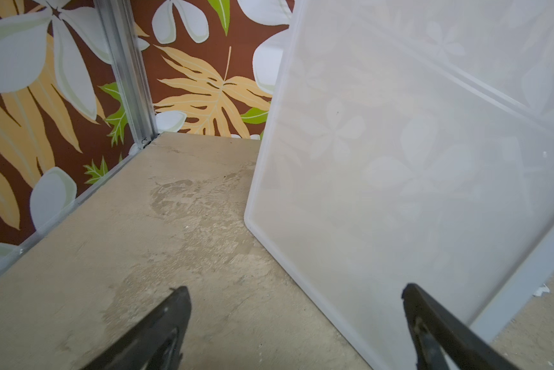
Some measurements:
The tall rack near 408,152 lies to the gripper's right.
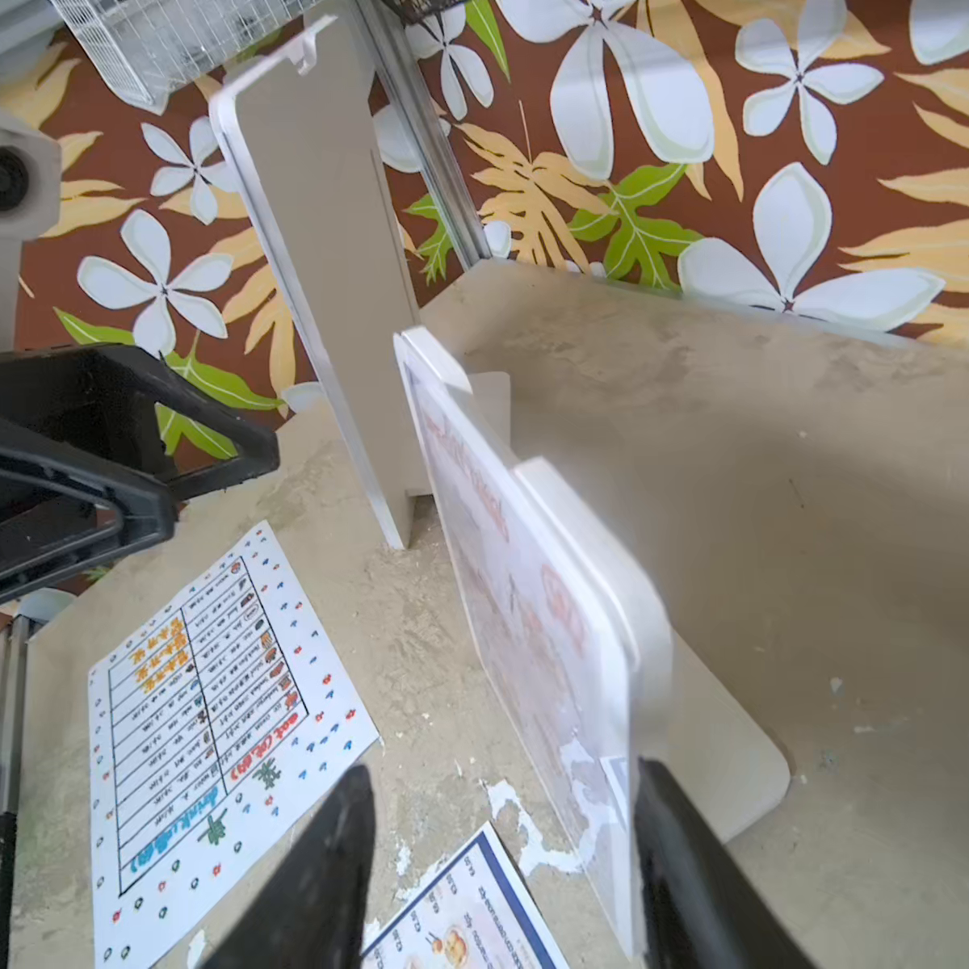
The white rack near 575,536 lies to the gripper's right.
